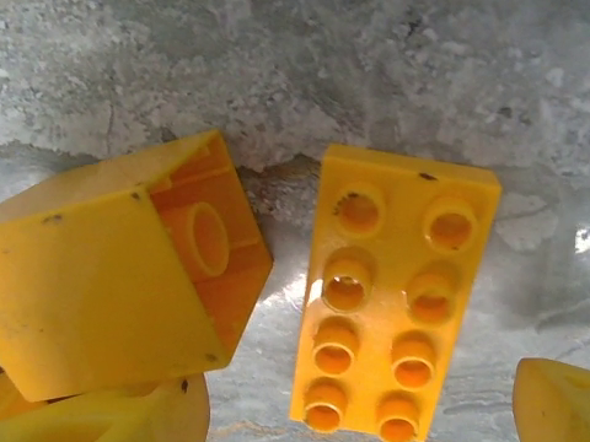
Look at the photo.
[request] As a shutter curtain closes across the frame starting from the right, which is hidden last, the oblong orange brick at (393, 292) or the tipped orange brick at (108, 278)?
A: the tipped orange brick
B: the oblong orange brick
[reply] A: the tipped orange brick
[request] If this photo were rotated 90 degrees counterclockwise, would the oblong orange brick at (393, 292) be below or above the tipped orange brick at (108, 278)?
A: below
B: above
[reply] B: above
